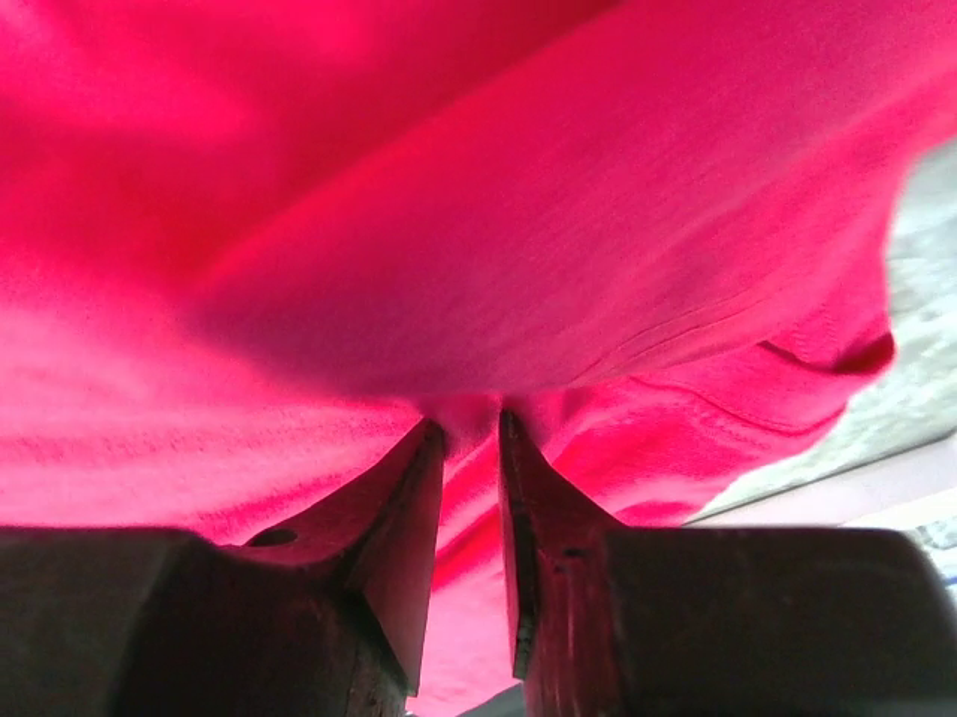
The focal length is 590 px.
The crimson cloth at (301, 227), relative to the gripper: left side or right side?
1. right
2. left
2
